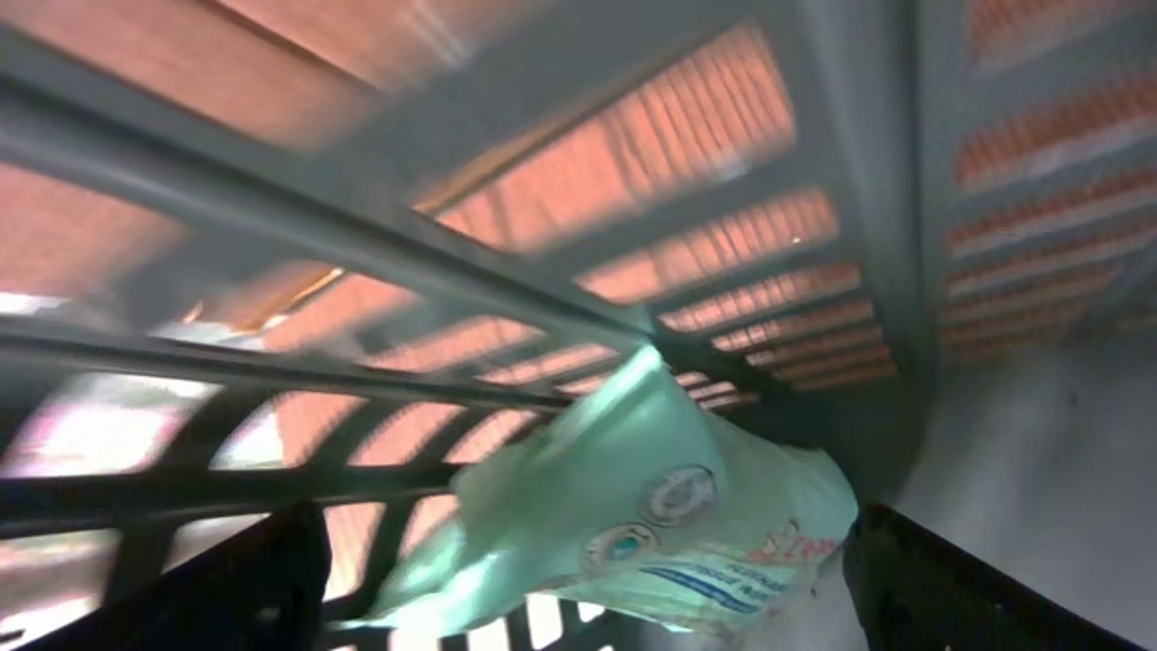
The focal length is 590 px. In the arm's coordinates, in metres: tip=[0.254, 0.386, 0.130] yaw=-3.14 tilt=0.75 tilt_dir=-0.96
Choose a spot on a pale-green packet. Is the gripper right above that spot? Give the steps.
Pale-green packet: pixel (669, 516)
Spot straight below the gripper: (589, 529)
Error right in the picture ~ 0.010 m
Error up in the picture ~ 0.002 m
Picture right, in the arm's axes = (cos(yaw), sin(yaw)) = (cos(-3.14), sin(-3.14)) = (-1.000, -0.002)
Picture up, in the arm's axes = (-sin(yaw), cos(yaw)) = (0.002, -1.000)
Move = error right * picture right + error up * picture up = 0.010 * (-1.000, -0.002) + 0.002 * (0.002, -1.000) = (-0.010, -0.002) m
Target = tip + move = (0.254, 0.386) + (-0.010, -0.002) = (0.244, 0.384) m
Length of the move = sqrt((-0.010)**2 + (-0.002)**2) = 0.010 m
Lined up (within 0.02 m)? 0.010 < 0.02, so yes
